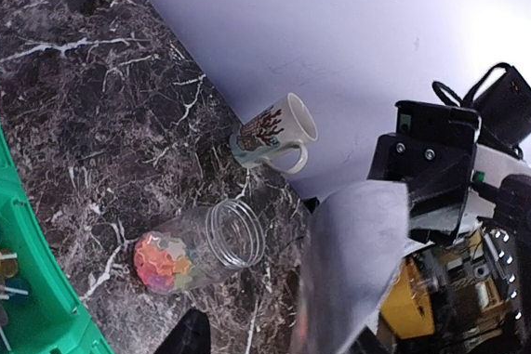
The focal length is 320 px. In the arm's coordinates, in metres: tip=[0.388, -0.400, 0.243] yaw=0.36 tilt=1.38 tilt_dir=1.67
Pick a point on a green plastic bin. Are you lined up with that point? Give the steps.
Green plastic bin: pixel (54, 337)
Spot straight below the gripper: (81, 345)
Error right in the picture ~ -0.015 m
Error up in the picture ~ -0.001 m
Picture right, in the arm's axes = (cos(yaw), sin(yaw)) = (cos(0.36), sin(0.36)) = (0.936, 0.352)
Picture up, in the arm's axes = (-sin(yaw), cos(yaw)) = (-0.352, 0.936)
Move = error right * picture right + error up * picture up = -0.015 * (0.936, 0.352) + (-0.001) * (-0.352, 0.936) = (-0.014, -0.006) m
Goal = tip + move = (0.388, -0.400) + (-0.014, -0.006) = (0.374, -0.406) m
Distance to move = sqrt((-0.014)**2 + (-0.006)**2) = 0.015 m
Lined up (within 0.02 m)? 0.015 < 0.02, so yes
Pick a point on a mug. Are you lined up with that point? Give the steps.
Mug: pixel (284, 127)
Spot straight below the gripper: (81, 345)
Error right in the picture ~ 0.189 m
Error up in the picture ~ 0.373 m
Picture right, in the arm's axes = (cos(yaw), sin(yaw)) = (cos(0.36), sin(0.36)) = (0.936, 0.352)
Picture up, in the arm's axes = (-sin(yaw), cos(yaw)) = (-0.352, 0.936)
Move = error right * picture right + error up * picture up = 0.189 * (0.936, 0.352) + 0.373 * (-0.352, 0.936) = (0.046, 0.416) m
Goal = tip + move = (0.388, -0.400) + (0.046, 0.416) = (0.434, 0.016) m
Distance to move = sqrt(0.046**2 + 0.416**2) = 0.419 m
Lined up (within 0.02 m)? 0.419 >= 0.02, so no
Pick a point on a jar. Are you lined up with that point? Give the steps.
Jar: pixel (207, 243)
Spot straight below the gripper: (81, 345)
Error right in the picture ~ 0.068 m
Error up in the picture ~ 0.104 m
Picture right, in the arm's axes = (cos(yaw), sin(yaw)) = (cos(0.36), sin(0.36)) = (0.936, 0.352)
Picture up, in the arm's axes = (-sin(yaw), cos(yaw)) = (-0.352, 0.936)
Move = error right * picture right + error up * picture up = 0.068 * (0.936, 0.352) + 0.104 * (-0.352, 0.936) = (0.027, 0.121) m
Goal = tip + move = (0.388, -0.400) + (0.027, 0.121) = (0.415, -0.279) m
Distance to move = sqrt(0.027**2 + 0.121**2) = 0.124 m
Lined up (within 0.02 m)? 0.124 >= 0.02, so no
